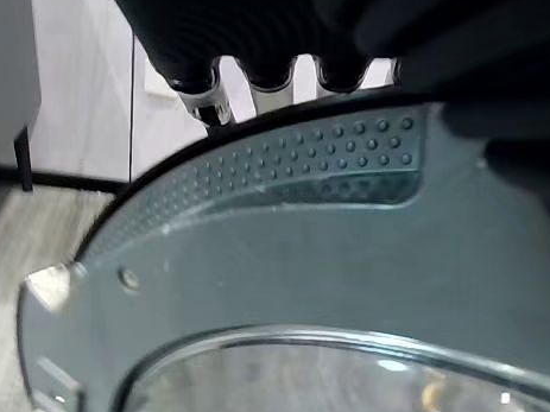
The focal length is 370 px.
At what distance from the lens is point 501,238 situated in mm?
66

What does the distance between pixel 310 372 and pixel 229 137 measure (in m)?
0.073

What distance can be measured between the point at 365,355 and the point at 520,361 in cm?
3.7

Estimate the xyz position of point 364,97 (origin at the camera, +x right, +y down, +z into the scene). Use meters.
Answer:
(0.016, -0.020, 0.069)

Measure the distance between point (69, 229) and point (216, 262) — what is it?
868mm

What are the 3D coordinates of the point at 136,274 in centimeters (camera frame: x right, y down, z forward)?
(-4.3, 2.2, 11.8)

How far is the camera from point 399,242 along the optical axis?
75 mm

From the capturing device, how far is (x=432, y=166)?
2.48 inches

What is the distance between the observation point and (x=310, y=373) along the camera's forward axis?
10.9cm

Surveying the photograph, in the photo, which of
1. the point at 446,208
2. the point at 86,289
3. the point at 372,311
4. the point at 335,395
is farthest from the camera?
the point at 86,289

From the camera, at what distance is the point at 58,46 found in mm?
800

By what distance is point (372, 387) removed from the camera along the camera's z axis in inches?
4.11

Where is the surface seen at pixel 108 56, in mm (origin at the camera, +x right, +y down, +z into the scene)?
(-335, -301, 819)

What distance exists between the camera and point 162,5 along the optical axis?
0.213 feet

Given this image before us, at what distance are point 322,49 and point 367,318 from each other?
2.42 inches

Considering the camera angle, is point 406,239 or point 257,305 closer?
point 406,239

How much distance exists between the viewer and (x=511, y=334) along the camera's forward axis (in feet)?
0.246

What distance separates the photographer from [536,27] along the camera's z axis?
0.041 metres

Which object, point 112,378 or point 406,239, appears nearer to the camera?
point 406,239

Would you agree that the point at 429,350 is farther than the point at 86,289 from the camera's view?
No

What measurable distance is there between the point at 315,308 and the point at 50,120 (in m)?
0.929

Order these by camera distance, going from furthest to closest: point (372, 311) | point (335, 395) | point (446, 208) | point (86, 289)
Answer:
point (86, 289)
point (335, 395)
point (372, 311)
point (446, 208)

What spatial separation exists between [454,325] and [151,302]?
90mm
